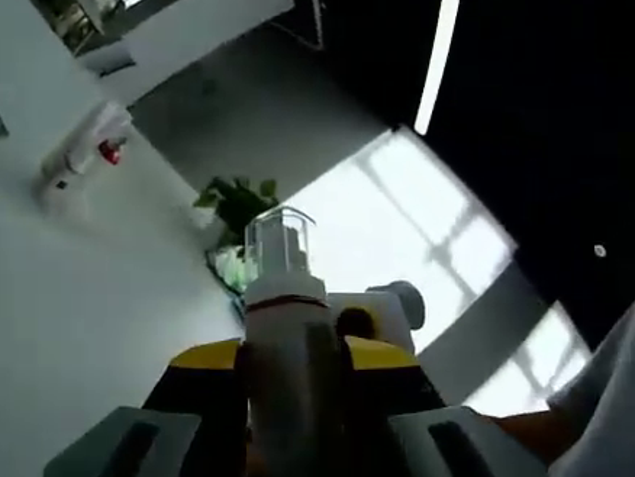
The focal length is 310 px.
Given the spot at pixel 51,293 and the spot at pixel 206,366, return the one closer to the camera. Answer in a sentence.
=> Of the two, the spot at pixel 51,293 and the spot at pixel 206,366, the one nearest the camera is the spot at pixel 206,366.
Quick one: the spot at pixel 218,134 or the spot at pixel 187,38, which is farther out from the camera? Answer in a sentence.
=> Between the spot at pixel 187,38 and the spot at pixel 218,134, the one lying at greater depth is the spot at pixel 218,134.
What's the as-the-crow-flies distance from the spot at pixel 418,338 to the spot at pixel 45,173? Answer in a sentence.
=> The vector from the spot at pixel 418,338 to the spot at pixel 45,173 has a length of 8.4 ft.
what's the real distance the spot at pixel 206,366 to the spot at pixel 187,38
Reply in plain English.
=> Straight-line distance, the spot at pixel 206,366 to the spot at pixel 187,38: 10.1 ft.
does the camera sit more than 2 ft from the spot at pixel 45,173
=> no
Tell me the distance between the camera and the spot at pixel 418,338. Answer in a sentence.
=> Measured from the camera, the spot at pixel 418,338 is 7.8 ft away.
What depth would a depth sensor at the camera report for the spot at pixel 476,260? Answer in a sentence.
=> The distance between the camera and the spot at pixel 476,260 comes out to 8.3 ft.
